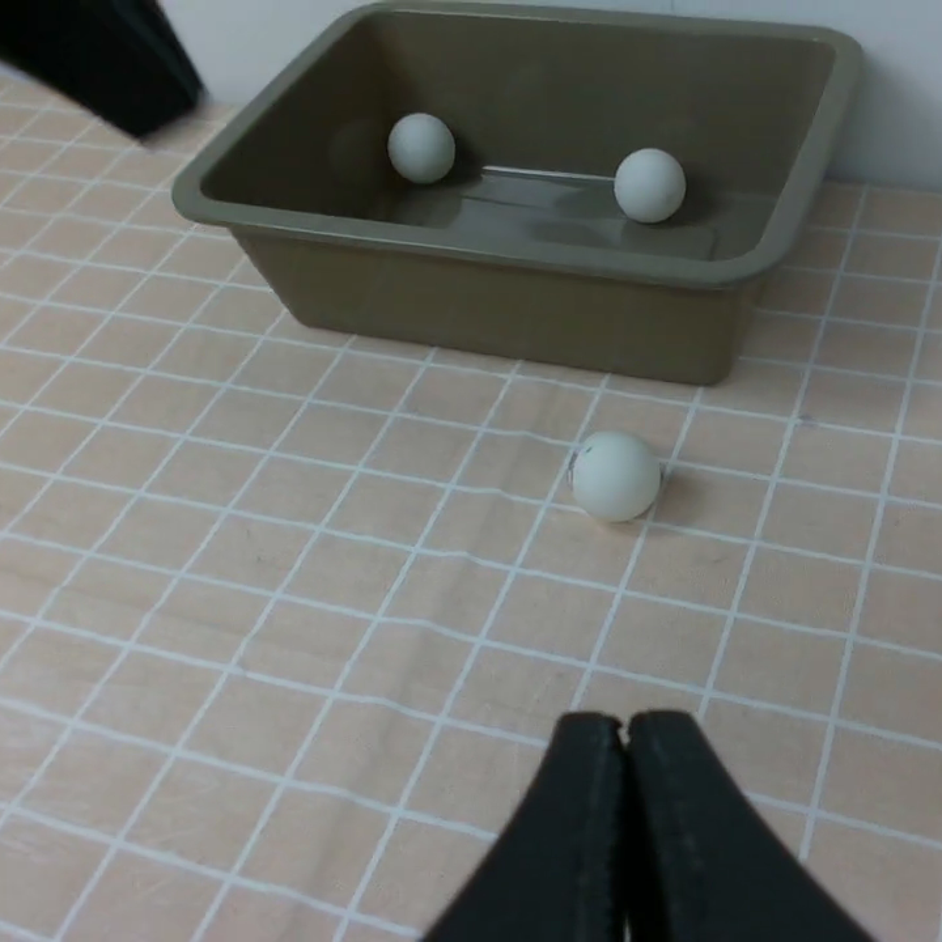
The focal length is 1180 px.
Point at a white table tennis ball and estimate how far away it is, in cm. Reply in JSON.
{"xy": [616, 466], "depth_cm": 50.1}
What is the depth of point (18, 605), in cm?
52.9
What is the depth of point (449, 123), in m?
0.725
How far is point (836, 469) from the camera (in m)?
0.533
